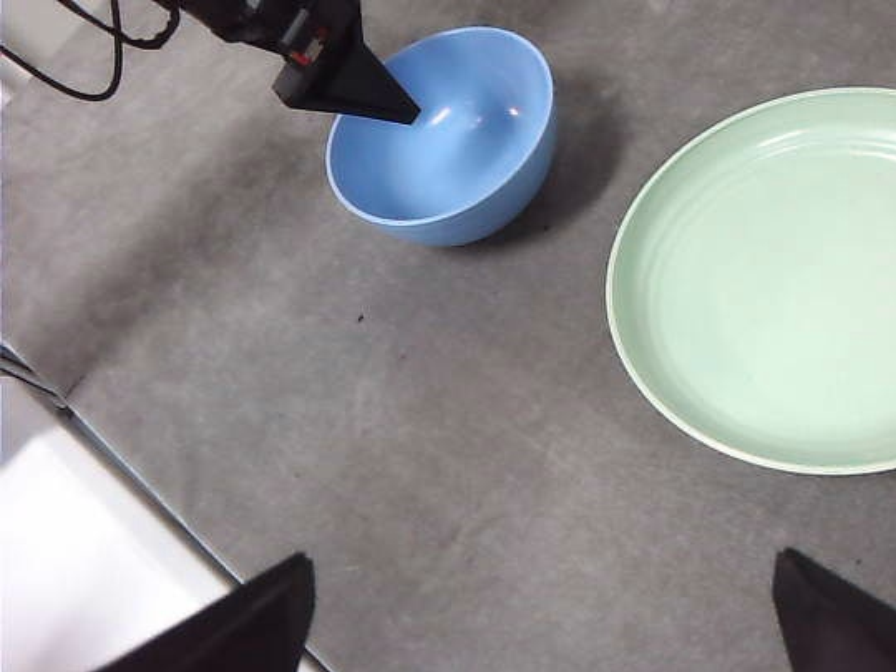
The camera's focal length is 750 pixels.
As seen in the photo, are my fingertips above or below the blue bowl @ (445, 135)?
Below
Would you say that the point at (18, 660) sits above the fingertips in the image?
No
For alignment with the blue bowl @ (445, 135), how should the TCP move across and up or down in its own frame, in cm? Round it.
Left by 6 cm, up by 5 cm
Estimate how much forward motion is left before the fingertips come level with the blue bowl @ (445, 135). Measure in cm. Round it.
39 cm
